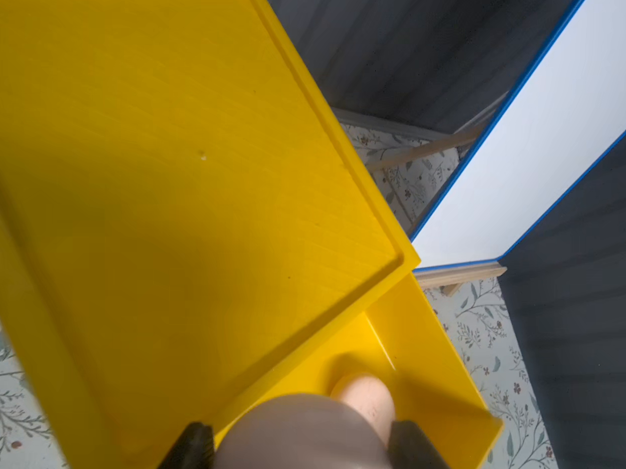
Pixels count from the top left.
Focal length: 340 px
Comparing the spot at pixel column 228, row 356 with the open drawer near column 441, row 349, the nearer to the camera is the spot at pixel column 228, row 356.
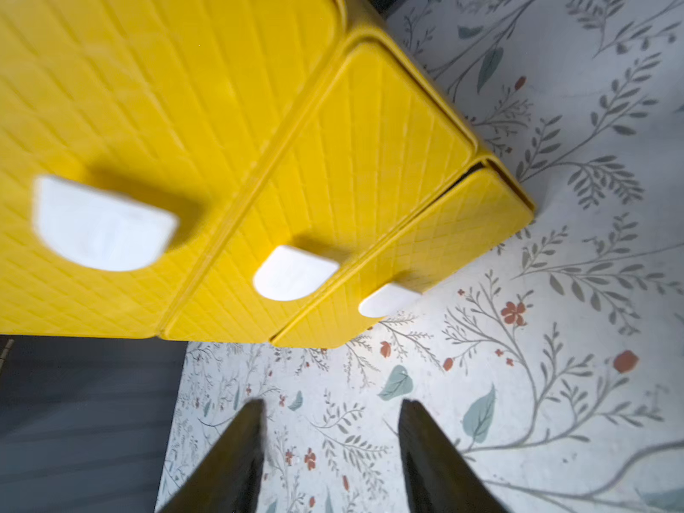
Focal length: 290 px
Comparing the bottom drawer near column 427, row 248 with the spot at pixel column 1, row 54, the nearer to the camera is the spot at pixel column 1, row 54.
